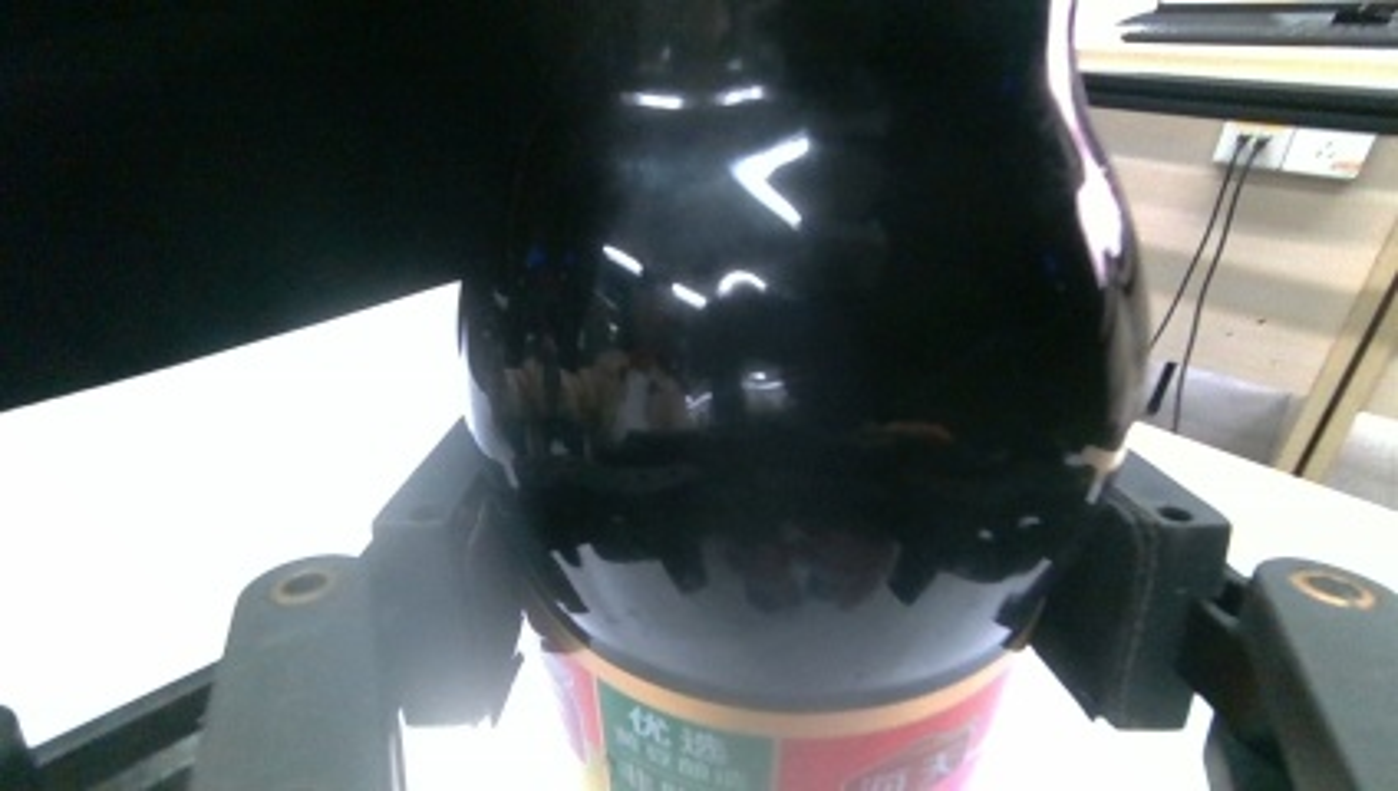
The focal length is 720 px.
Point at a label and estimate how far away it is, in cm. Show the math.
Pixel: (661, 739)
Edge pixels: (567, 719), (982, 729)
Span in pixels = sqrt((982 - 567)^2 + (729 - 719)^2) = 415 px
Physical span: about 4.5 cm
Depth = focal length * physical span / span in pixels = 720 * 4.5 / 415 = 7.8 cm
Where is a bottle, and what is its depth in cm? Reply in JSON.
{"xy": [802, 347], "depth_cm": 4.9}
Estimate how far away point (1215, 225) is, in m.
1.13
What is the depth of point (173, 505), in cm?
28.8
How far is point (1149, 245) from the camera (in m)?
1.21
